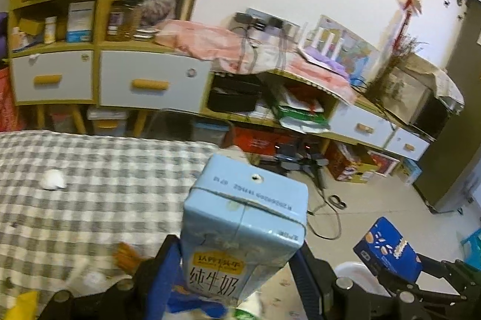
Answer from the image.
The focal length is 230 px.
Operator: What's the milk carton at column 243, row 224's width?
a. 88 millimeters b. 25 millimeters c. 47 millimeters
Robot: c. 47 millimeters
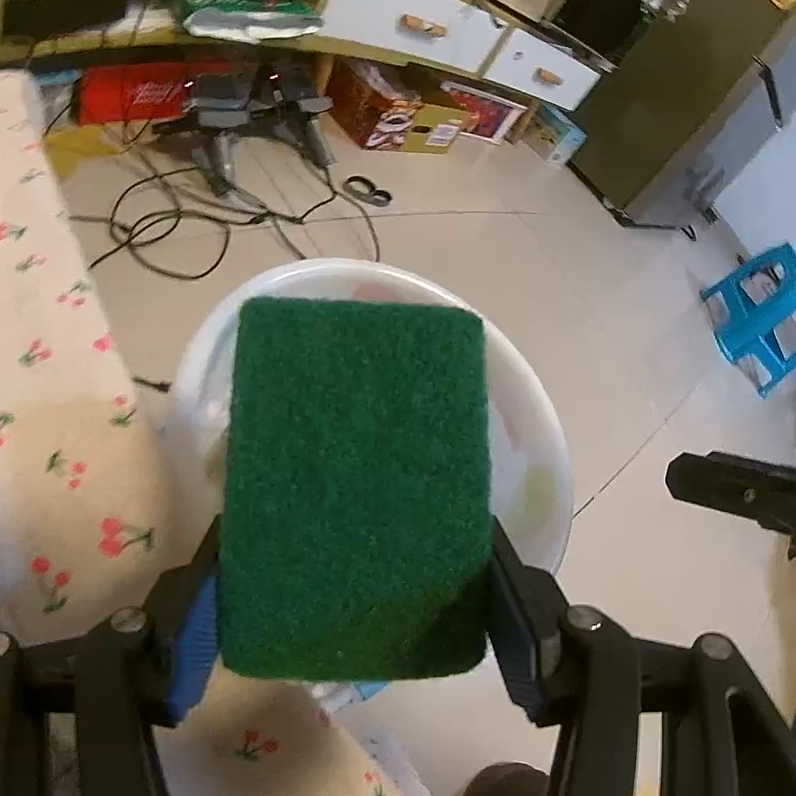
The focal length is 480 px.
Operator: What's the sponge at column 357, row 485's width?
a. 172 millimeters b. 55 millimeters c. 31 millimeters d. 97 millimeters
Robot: b. 55 millimeters
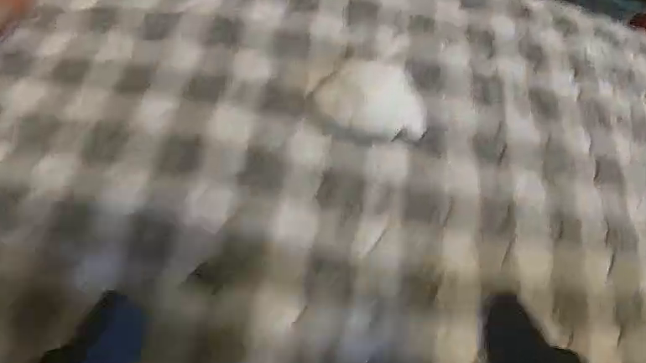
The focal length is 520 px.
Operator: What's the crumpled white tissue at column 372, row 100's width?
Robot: 29 millimeters.
